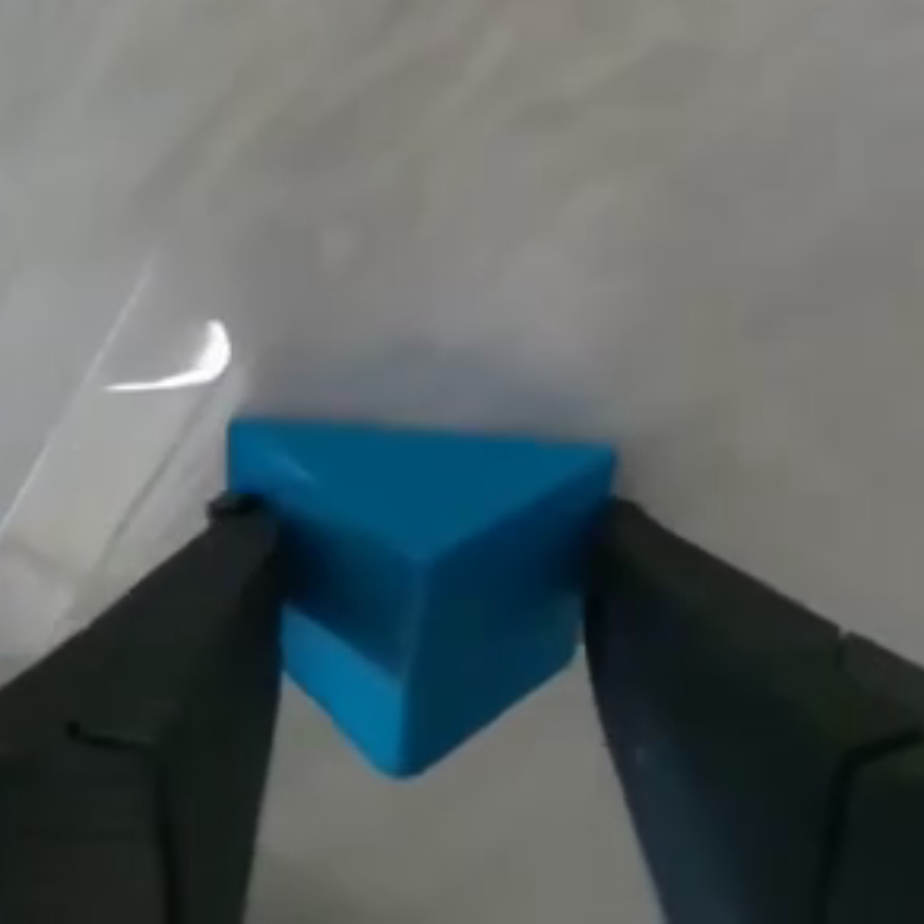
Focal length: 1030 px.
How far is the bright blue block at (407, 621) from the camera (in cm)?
9.9
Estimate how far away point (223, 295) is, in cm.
10.4
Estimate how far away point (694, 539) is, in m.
0.12
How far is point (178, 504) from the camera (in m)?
0.12
